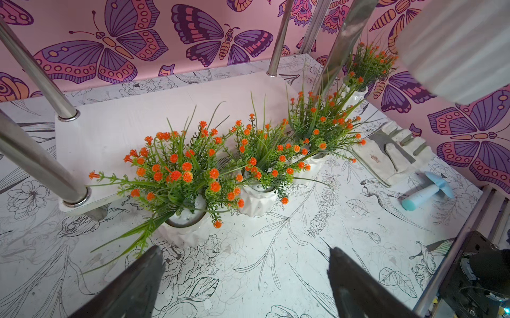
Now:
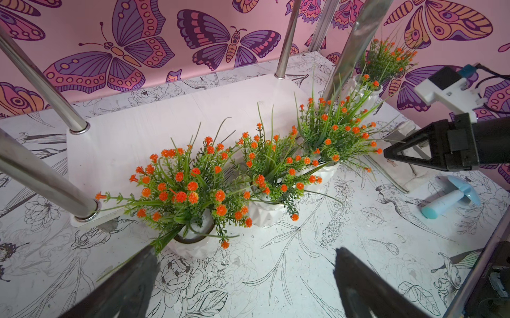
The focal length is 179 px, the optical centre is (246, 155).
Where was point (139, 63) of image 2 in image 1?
[131, 55]
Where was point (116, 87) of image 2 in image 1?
[107, 78]
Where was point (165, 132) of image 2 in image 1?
[158, 120]
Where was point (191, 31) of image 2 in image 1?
[186, 26]
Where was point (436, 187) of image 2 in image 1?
[414, 182]
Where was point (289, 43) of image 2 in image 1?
[280, 42]
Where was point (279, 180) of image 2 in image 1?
[269, 170]
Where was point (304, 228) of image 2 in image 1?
[293, 218]
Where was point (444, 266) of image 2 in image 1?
[421, 253]
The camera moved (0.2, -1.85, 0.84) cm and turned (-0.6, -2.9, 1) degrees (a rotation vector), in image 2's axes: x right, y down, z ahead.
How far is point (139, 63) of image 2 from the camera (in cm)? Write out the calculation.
Match in image 1: (131, 55)
Lens distortion: small, but non-square pixels can throw off triangulation
Estimated depth ~ 49.1 cm
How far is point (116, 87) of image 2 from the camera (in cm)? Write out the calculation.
Match in image 1: (107, 78)
Lens distortion: small
Without the rotation = (107, 78) rotated by (0.6, 2.9, -1) degrees = (119, 81)
Disparity in y = 81 - 87 = -6 px, too small to triangulate
Estimated depth ~ 49.9 cm
